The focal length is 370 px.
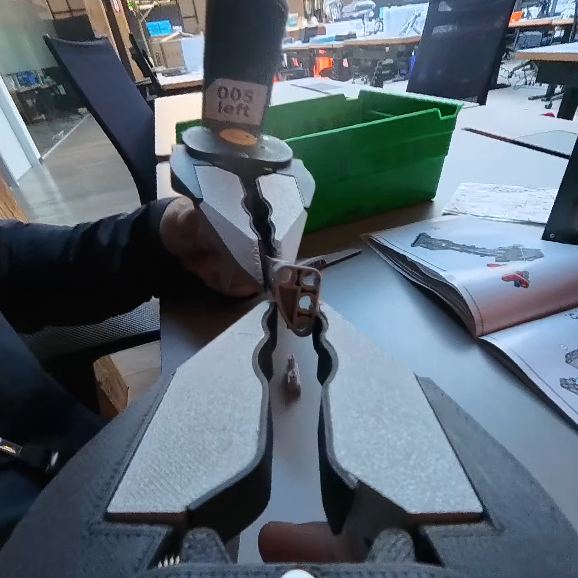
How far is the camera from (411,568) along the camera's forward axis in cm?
4.7

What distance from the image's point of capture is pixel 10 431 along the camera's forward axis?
0.240 m

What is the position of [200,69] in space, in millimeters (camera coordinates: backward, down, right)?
(-3680, -1913, -799)

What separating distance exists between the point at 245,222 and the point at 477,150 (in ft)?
1.917

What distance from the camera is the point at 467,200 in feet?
1.539

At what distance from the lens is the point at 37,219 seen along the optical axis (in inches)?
123.40

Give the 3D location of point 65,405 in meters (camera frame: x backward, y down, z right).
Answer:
(-0.284, 0.095, -0.177)

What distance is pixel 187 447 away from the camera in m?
0.072

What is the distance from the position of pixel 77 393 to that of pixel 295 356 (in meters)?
0.346

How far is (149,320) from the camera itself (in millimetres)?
460

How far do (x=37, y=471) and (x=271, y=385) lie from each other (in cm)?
16.4

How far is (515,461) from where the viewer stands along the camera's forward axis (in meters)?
0.068

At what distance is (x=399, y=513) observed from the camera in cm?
5.9

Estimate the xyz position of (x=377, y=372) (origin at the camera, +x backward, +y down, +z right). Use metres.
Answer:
(-0.094, 0.023, 0.023)

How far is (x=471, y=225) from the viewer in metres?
0.404

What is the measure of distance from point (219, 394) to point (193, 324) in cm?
23.4
